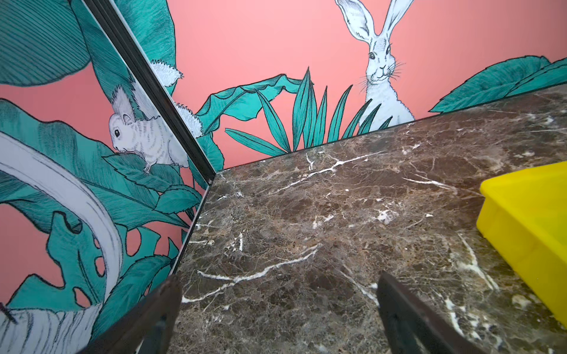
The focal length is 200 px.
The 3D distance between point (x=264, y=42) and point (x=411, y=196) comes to 0.408 m.
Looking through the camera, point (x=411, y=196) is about 0.342 m away.
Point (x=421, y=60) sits 0.435 m from the camera.
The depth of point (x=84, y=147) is 0.331 m.
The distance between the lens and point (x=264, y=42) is 0.426 m.
